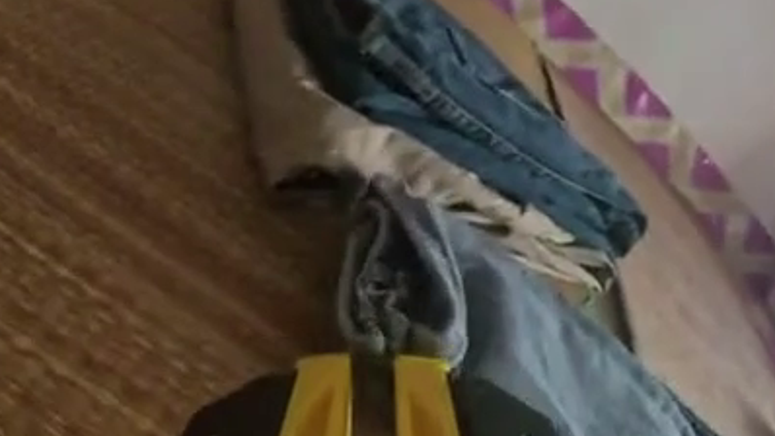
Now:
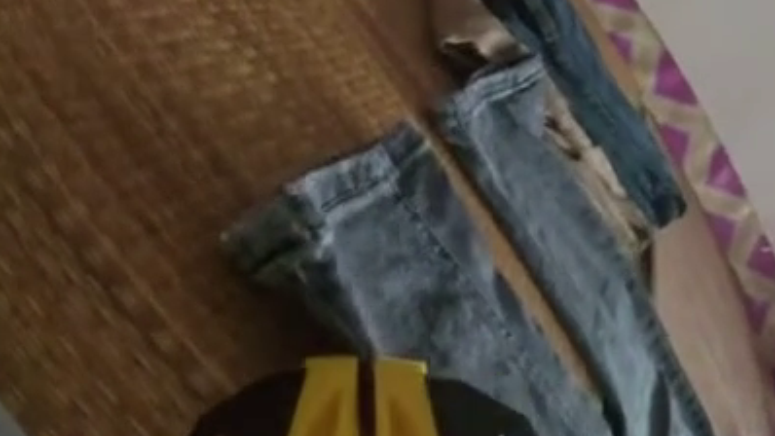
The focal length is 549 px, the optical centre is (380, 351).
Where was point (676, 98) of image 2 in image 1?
[572, 37]
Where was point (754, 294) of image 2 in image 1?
[707, 210]
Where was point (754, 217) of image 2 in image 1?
[685, 133]
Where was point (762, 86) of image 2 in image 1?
out of view
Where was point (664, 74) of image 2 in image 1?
[553, 16]
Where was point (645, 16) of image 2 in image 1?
out of view
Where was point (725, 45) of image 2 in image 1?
out of view
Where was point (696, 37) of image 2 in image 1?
out of view
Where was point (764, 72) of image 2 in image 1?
out of view
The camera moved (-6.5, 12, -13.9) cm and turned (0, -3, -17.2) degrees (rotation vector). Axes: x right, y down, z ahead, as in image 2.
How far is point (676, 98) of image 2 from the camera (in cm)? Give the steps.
In image 1: (572, 37)
Lens distortion: too large to triangulate
Depth ≈ 183.5 cm
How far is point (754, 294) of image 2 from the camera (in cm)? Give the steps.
In image 1: (707, 210)
Lens distortion: too large to triangulate
Depth ≈ 212.9 cm
